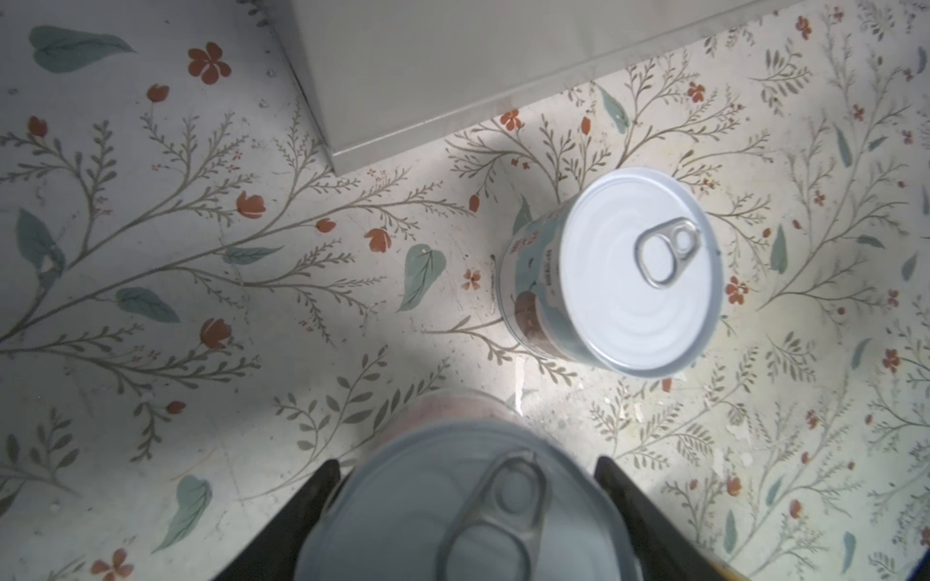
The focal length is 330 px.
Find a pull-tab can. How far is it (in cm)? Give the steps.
Location: (612, 271)
Endpoints: (594, 364), (634, 168)
Span in pixels = sqrt((634 - 594)**2 + (364 - 168)**2) = 200 px
Actual span ~ 7.1 cm
Distance from the camera = focal length * actual span / span in pixels = 330 * 7.1 / 200 = 11.7 cm
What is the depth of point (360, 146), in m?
0.139
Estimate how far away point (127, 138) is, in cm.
13.3
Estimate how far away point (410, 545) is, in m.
0.073
